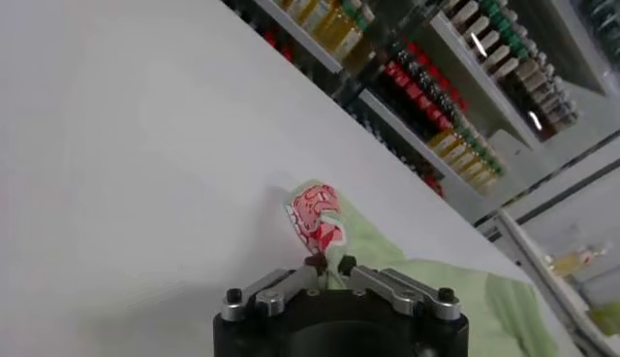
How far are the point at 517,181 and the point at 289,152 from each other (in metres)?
1.55

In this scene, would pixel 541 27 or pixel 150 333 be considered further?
pixel 541 27

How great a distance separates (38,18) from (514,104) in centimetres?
158.6

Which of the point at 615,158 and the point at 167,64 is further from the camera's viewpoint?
the point at 615,158

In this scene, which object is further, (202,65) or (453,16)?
(453,16)

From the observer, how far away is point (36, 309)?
110 millimetres

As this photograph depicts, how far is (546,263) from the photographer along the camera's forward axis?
1.30 meters

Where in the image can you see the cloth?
(470,281)

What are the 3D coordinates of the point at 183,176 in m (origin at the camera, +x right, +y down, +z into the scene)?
(-0.078, -0.005, 0.197)

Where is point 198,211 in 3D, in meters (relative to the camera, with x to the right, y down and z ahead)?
(-0.066, 0.017, 0.187)

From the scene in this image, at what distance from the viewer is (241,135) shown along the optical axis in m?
0.27

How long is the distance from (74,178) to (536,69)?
1.57 meters

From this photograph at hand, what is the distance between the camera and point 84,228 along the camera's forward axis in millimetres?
137

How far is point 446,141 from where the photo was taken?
1402 mm

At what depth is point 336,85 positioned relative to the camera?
116.9 cm

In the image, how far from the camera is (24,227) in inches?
4.82

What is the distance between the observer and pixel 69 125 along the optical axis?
0.532ft
